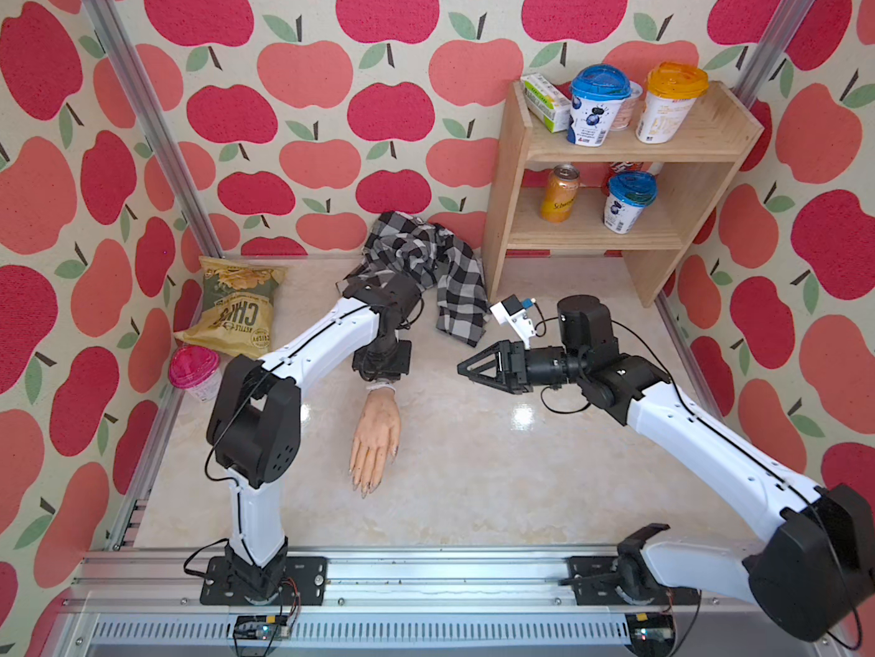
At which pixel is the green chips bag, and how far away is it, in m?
(236, 315), 1.016 m
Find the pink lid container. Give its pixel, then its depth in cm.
(189, 365), 90.7 cm
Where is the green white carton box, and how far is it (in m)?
(547, 103), 0.834 m
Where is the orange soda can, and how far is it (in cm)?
(561, 189), 93.1 cm
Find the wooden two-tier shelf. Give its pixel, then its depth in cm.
(544, 192), 96.6 cm
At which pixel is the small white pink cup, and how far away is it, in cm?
(623, 122), 84.0 cm
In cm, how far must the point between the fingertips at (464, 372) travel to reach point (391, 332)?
13.7
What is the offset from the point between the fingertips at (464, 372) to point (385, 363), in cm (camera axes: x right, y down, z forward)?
-12.9, -0.7, 6.0
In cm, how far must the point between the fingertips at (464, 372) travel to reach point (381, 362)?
14.7
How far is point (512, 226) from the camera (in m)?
0.928
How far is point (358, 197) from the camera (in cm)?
113.0
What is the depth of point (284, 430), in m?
0.497
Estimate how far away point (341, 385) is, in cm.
99.5
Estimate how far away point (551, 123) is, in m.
0.831
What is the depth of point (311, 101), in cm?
94.4
